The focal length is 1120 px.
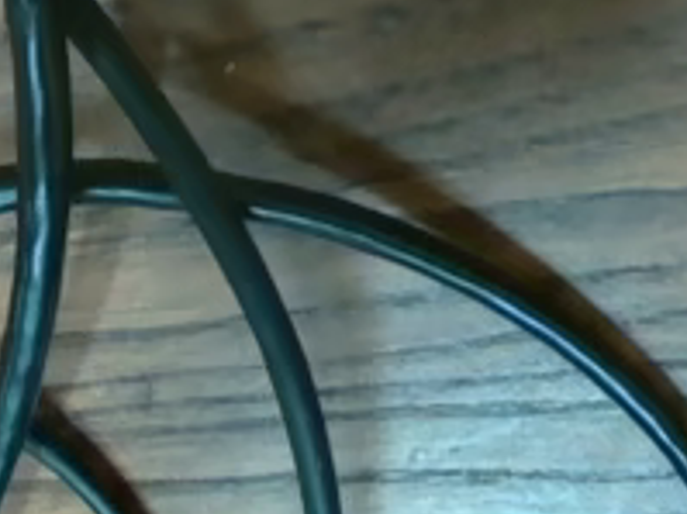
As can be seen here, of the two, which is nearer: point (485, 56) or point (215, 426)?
point (485, 56)

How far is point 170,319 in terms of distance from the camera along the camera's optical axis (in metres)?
0.13

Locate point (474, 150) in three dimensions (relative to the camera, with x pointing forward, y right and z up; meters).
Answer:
(0.120, 0.014, 0.011)

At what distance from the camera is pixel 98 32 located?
11.4 centimetres

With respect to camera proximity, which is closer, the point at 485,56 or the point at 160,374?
the point at 485,56

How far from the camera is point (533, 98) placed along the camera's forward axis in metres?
0.12

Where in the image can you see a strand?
[315, 463]

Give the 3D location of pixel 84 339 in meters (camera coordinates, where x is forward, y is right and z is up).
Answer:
(0.137, -0.031, -0.010)

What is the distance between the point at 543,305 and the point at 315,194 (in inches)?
1.11

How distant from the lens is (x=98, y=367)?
0.14 metres

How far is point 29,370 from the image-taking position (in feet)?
0.41

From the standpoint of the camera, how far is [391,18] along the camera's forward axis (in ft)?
0.38

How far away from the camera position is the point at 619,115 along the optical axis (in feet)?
0.38

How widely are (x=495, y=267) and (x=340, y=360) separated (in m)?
0.02

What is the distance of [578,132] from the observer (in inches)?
4.65

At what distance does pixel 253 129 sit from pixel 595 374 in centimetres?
4.7
